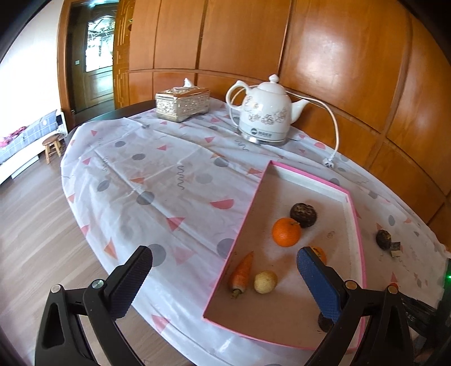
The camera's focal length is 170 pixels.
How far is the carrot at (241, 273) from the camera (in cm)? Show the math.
Real size ≈ 1.9 cm
Endpoints: (232, 272), (250, 275)
Size in pixels = √((250 − 232)² + (275 − 272)²) = 18 px
Depth = focal length × real size ÷ size in pixels = 170 × 1.9 ÷ 18 = 17.9 cm
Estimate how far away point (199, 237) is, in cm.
22.3
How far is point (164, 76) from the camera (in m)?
0.752
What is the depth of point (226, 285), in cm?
17.6
